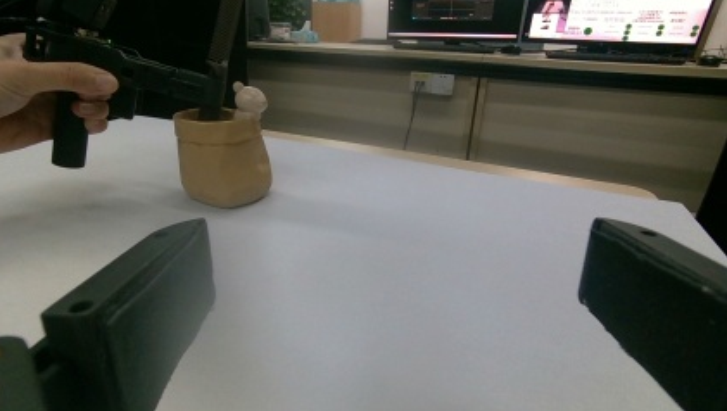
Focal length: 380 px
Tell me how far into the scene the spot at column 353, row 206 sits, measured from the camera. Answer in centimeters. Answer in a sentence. The distance from the camera to the spot at column 353, row 206 is 34.9 centimeters.
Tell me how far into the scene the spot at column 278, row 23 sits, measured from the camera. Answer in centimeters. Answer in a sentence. The distance from the camera to the spot at column 278, row 23 is 196.0 centimeters.
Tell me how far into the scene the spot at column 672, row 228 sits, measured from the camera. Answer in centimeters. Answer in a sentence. The distance from the camera to the spot at column 672, row 228 is 32.1 centimeters.
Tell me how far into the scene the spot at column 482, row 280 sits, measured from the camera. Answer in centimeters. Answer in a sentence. The distance from the camera to the spot at column 482, row 280 is 25.1 centimeters.
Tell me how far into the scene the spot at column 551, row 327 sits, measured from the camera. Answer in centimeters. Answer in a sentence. The distance from the camera to the spot at column 551, row 327 is 21.3 centimeters.
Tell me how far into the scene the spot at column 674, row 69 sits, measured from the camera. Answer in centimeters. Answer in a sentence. The distance from the camera to the spot at column 674, row 69 is 113.6 centimeters.
